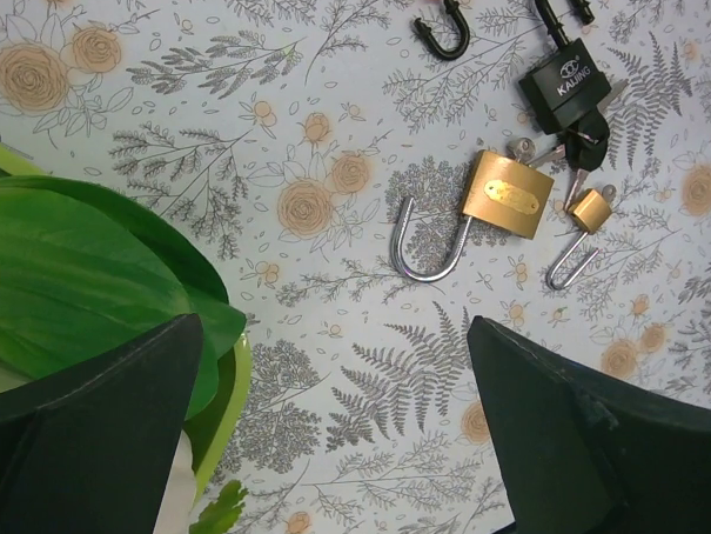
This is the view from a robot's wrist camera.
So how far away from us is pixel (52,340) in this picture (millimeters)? Approx. 173 mm
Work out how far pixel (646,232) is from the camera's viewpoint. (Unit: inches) Approx. 16.4 in
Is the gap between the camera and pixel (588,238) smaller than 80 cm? Yes
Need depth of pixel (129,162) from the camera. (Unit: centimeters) Approx. 28.8 cm
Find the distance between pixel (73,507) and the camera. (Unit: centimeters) Approx. 7.7 cm
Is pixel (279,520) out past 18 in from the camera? No
